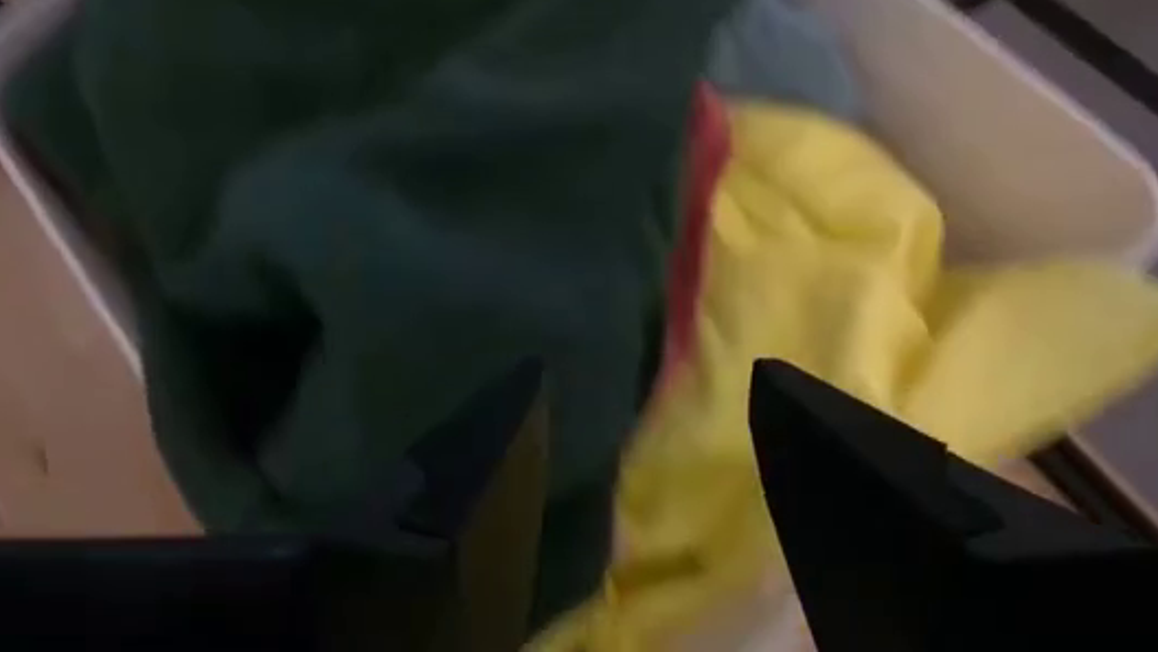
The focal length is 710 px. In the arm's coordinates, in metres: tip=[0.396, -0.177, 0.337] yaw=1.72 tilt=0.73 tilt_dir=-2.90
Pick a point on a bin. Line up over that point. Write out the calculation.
Bin: at (1047, 189)
Where the gripper would land: (648, 466)
Error right in the picture ~ 0.154 m
Error up in the picture ~ 0.099 m
Picture right, in the arm's axes = (cos(yaw), sin(yaw)) = (cos(1.72), sin(1.72)) = (-0.149, 0.989)
Picture up, in the arm's axes = (-sin(yaw), cos(yaw)) = (-0.989, -0.149)
Move = error right * picture right + error up * picture up = 0.154 * (-0.149, 0.989) + 0.099 * (-0.989, -0.149) = (-0.121, 0.138) m
Goal = tip + move = (0.396, -0.177) + (-0.121, 0.138) = (0.275, -0.039) m
Distance to move = sqrt((-0.121)**2 + 0.138**2) = 0.184 m
Lined up to begin with (within 0.02 m)? 0.184 >= 0.02, so no
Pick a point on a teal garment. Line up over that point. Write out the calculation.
Teal garment: at (354, 95)
Where the gripper would land: (648, 466)
Error right in the picture ~ -0.105 m
Error up in the picture ~ 0.130 m
Picture right, in the arm's axes = (cos(yaw), sin(yaw)) = (cos(1.72), sin(1.72)) = (-0.149, 0.989)
Picture up, in the arm's axes = (-sin(yaw), cos(yaw)) = (-0.989, -0.149)
Move = error right * picture right + error up * picture up = -0.105 * (-0.149, 0.989) + 0.130 * (-0.989, -0.149) = (-0.113, -0.123) m
Goal = tip + move = (0.396, -0.177) + (-0.113, -0.123) = (0.283, -0.300) m
Distance to move = sqrt((-0.113)**2 + (-0.123)**2) = 0.167 m
Lined up to begin with (within 0.02 m)? 0.167 >= 0.02, so no
